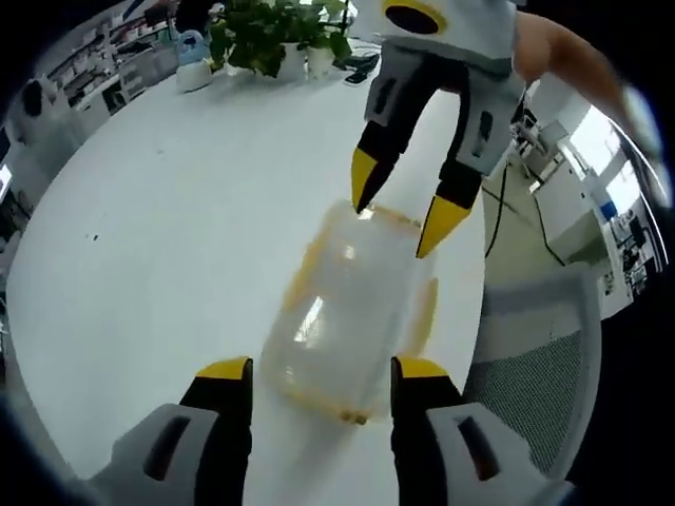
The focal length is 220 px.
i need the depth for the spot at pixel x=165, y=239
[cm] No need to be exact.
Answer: 24 centimetres
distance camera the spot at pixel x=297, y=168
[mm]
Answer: 313 millimetres
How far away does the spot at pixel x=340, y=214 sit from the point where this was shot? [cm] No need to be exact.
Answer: 29 centimetres
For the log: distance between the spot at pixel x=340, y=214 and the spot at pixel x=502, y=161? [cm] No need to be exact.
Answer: 22 centimetres
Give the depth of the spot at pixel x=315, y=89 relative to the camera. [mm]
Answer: 458 millimetres
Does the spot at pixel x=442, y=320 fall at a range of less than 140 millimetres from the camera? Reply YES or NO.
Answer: NO
